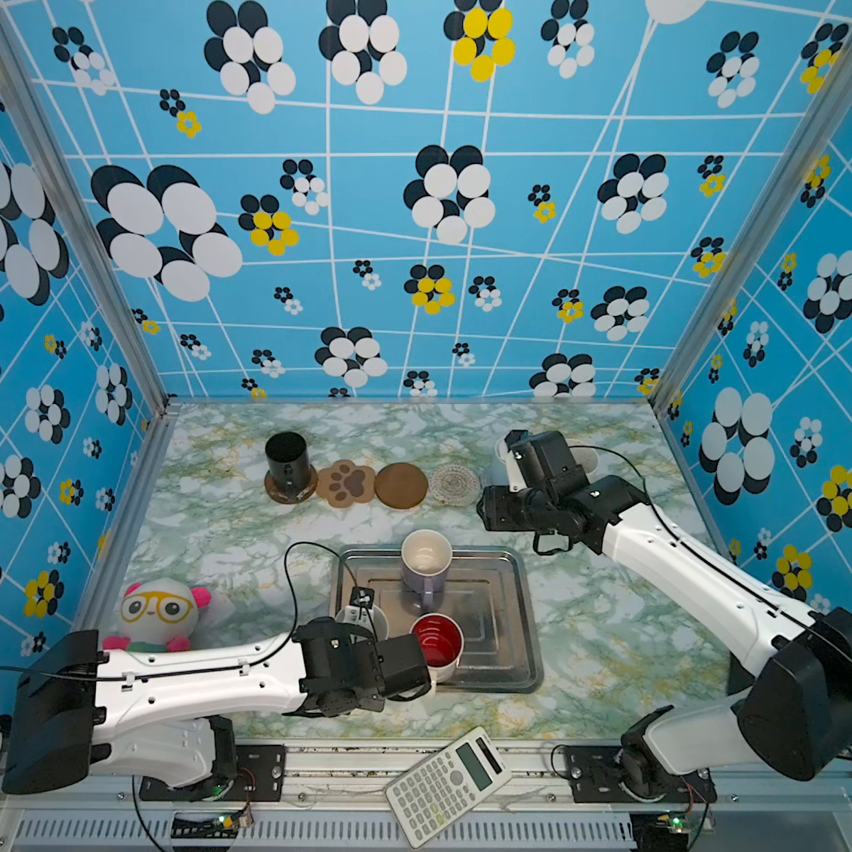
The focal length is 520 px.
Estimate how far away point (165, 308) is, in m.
1.07
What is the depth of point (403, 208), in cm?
92.3
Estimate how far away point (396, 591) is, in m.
0.97
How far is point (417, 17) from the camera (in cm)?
72.7
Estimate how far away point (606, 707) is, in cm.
81.3
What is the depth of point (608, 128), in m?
0.83
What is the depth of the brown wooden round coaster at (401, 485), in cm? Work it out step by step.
Edge pixels: (375, 485), (427, 485)
Physical size ≈ 10.9 cm
Size in pixels = 427 - 375 = 52 px
Depth = focal length · physical size / size in pixels = 520 · 10.9 / 52 = 109.0 cm
